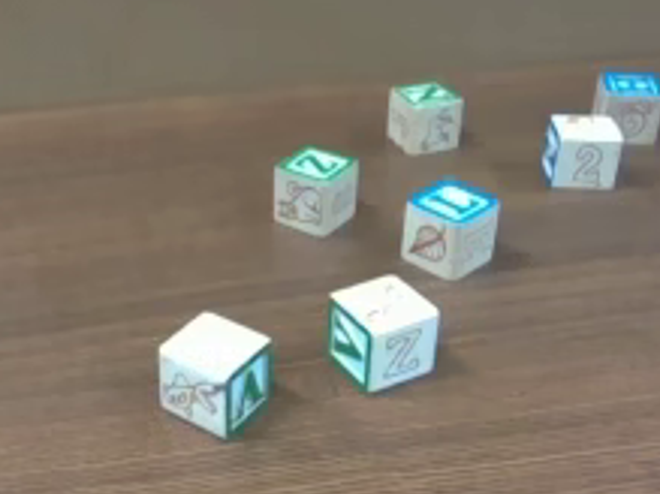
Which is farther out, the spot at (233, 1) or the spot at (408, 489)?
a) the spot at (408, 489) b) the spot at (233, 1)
b)
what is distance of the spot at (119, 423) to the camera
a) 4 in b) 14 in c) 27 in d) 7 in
b)
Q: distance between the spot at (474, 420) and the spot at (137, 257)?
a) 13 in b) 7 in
b)
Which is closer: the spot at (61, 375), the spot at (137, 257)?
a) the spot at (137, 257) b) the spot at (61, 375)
b)
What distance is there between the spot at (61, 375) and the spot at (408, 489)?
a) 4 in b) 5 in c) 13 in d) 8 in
b)
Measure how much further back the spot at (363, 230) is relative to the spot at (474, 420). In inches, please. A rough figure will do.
4 in
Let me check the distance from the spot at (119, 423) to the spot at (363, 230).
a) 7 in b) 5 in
a)
